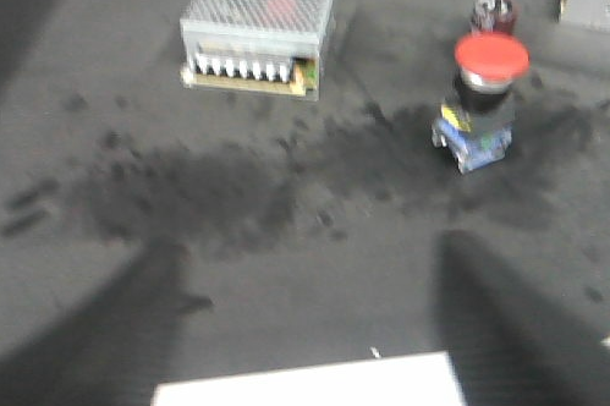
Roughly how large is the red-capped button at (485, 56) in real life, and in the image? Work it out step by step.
True size ≈ 3.9 cm
Edge pixels: (455, 56), (528, 56)
Size in the image = 528 - 455 = 73 px
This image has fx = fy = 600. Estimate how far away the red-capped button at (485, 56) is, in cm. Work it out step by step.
Distance = focal length × true size / size in the image = 600 × 3.9 / 73 = 32.1 cm
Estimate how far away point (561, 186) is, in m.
0.36
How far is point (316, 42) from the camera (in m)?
0.40
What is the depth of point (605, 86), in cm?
42.9
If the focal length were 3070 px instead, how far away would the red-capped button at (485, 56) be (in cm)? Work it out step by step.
Distance = focal length × true size / size in the image = 3070 × 3.9 / 73 = 164.0 cm
